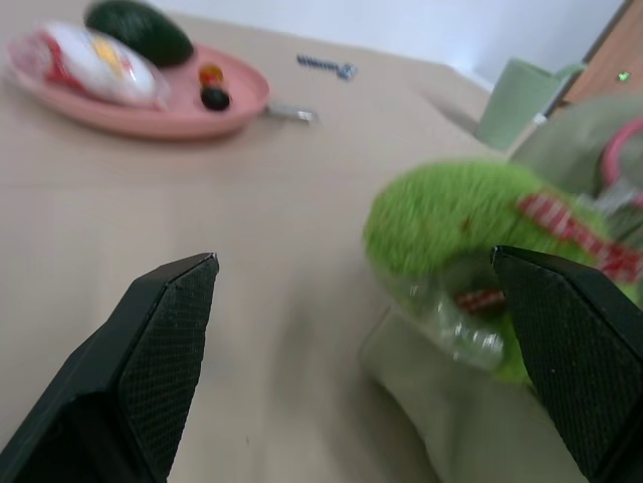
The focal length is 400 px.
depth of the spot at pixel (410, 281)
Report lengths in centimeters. 11.8 cm.
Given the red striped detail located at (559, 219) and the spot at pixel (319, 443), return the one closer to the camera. The nearer one is the red striped detail located at (559, 219).
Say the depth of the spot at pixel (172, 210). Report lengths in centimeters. Close to 24.6 cm.
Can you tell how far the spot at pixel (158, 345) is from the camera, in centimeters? That's 6.7 cm.
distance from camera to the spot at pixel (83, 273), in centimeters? 19.3 cm or so.
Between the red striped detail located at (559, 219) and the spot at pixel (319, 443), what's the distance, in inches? The distance is about 5.1 in.
